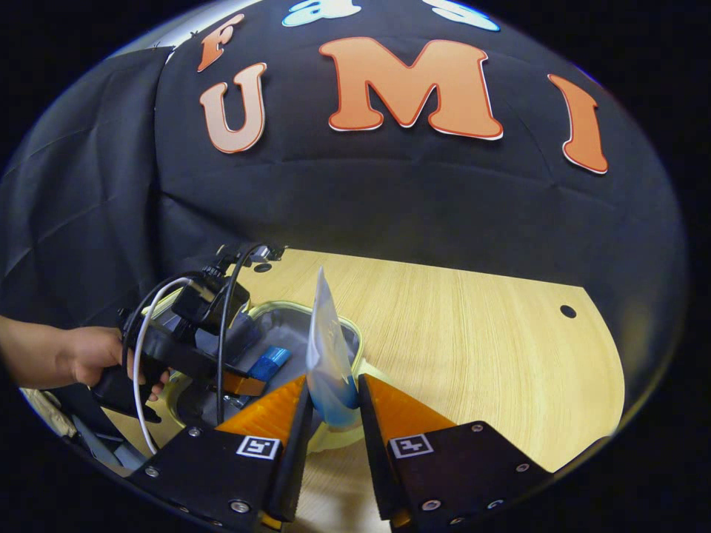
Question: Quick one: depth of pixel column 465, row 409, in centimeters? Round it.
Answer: Roughly 26 cm.

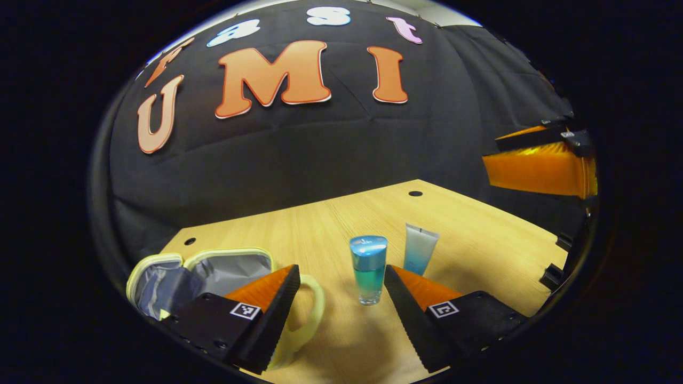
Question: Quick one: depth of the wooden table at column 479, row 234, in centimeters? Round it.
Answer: Roughly 33 cm.

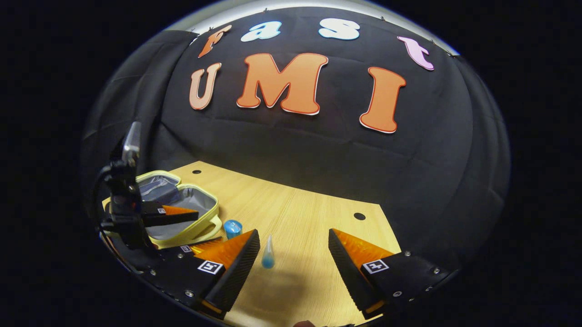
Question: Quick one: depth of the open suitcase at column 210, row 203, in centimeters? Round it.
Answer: Roughly 41 cm.

